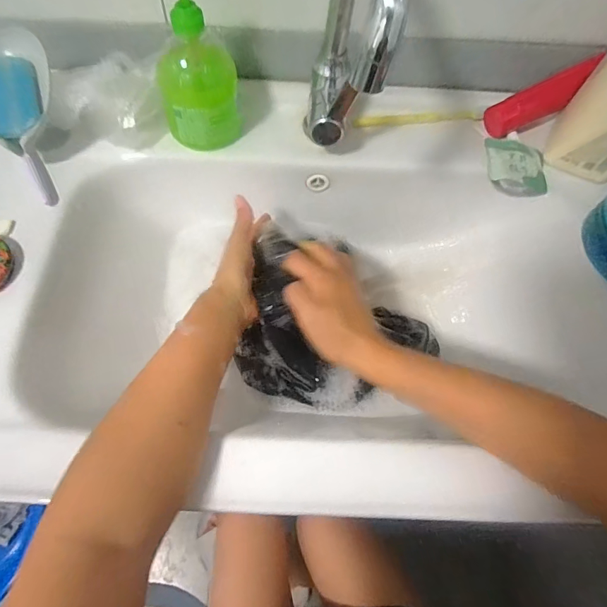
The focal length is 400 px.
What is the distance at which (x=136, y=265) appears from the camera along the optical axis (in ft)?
1.508

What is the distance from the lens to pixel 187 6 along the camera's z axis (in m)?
0.359

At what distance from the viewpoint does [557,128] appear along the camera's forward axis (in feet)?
1.610

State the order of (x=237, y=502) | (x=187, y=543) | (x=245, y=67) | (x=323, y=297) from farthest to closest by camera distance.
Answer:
(x=187, y=543) > (x=245, y=67) > (x=323, y=297) > (x=237, y=502)

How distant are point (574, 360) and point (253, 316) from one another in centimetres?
34.5

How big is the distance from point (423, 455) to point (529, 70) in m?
0.461

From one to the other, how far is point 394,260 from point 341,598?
45.8 centimetres

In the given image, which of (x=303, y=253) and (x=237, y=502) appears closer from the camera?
(x=237, y=502)

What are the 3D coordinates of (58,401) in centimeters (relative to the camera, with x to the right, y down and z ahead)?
(-21.9, 8.7, 34.8)

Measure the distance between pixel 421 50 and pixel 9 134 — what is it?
1.520 ft

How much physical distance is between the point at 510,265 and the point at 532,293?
40 mm

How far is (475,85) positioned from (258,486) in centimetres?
51.7

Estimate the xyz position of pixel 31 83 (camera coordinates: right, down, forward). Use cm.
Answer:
(-28.1, -22.6, 40.2)

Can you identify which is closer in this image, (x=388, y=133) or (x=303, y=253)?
(x=303, y=253)

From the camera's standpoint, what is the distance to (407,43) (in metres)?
0.474

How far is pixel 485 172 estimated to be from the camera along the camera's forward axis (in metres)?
0.469

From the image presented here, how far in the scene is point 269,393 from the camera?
419 millimetres

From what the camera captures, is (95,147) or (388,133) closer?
(95,147)

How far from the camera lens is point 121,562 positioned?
228 millimetres

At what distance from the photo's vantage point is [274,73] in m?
0.485

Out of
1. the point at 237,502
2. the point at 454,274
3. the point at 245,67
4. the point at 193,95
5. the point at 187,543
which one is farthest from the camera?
the point at 187,543

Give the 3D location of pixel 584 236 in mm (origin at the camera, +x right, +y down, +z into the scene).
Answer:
(299, -72, 450)

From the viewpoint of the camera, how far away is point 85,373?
0.383 metres
